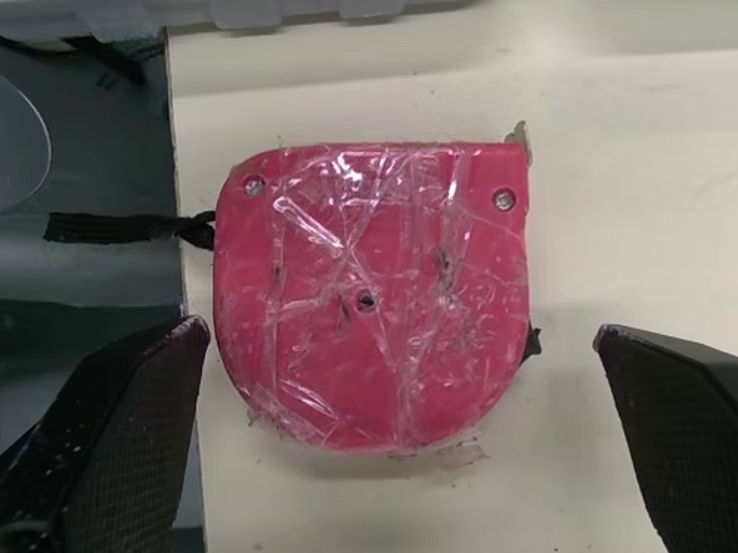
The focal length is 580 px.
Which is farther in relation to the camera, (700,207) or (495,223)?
(700,207)

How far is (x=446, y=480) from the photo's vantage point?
11.4 cm

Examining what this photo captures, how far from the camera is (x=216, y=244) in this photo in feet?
0.333

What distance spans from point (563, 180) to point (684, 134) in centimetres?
2.9

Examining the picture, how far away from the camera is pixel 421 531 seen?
0.372ft

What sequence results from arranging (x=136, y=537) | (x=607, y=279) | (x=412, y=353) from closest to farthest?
(x=136, y=537) → (x=412, y=353) → (x=607, y=279)

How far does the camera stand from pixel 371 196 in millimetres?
101

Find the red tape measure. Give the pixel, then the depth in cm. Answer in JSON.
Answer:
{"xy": [375, 295], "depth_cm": 9.8}

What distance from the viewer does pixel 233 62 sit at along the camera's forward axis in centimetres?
12.4

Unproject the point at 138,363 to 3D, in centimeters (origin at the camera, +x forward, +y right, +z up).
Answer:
(7.2, -2.9, -1.1)

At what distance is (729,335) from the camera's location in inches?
4.73

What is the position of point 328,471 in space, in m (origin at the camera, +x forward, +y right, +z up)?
(0.114, -0.008, -0.039)

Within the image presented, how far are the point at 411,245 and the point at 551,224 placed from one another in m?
0.039

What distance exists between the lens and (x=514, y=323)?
0.324 feet

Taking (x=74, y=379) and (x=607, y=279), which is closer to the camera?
(x=74, y=379)

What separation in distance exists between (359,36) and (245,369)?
7.5cm

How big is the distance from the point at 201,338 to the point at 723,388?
78 millimetres

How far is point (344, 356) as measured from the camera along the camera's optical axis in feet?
0.318
